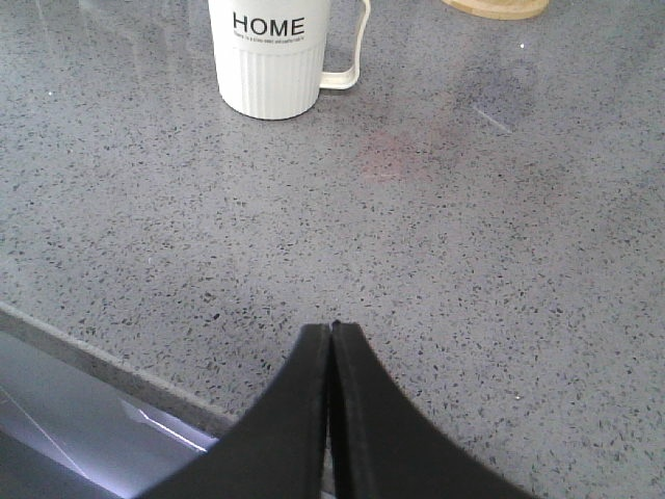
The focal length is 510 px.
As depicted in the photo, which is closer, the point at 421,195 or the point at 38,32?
the point at 421,195

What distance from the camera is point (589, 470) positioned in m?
0.233

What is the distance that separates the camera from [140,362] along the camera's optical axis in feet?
0.816

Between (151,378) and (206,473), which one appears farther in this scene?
(151,378)

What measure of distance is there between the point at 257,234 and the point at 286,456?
0.804 ft

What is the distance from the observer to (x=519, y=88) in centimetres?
43.5

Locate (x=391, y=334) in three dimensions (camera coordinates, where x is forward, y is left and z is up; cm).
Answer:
(26.8, -3.2, -5.1)

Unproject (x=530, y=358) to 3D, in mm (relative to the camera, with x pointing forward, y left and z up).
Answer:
(267, -104, -63)

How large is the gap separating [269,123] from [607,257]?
24.2 centimetres

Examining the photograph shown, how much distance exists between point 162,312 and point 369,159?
0.174m

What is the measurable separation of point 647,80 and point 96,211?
0.471 metres

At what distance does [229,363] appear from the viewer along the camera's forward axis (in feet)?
0.823

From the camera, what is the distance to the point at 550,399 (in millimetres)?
253

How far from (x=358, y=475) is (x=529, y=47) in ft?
1.641

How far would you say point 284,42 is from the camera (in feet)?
1.076

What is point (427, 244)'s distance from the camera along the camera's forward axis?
0.312 metres

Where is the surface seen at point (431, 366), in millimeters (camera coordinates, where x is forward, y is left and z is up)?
(258, -51, -65)

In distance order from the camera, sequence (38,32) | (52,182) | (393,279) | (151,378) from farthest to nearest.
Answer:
(38,32) > (52,182) > (393,279) > (151,378)

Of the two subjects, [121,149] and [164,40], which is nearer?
[121,149]

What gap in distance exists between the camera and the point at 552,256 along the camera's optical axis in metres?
0.317

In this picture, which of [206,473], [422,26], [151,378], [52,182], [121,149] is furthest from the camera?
[422,26]

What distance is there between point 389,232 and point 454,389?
0.342ft

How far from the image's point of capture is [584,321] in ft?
0.940
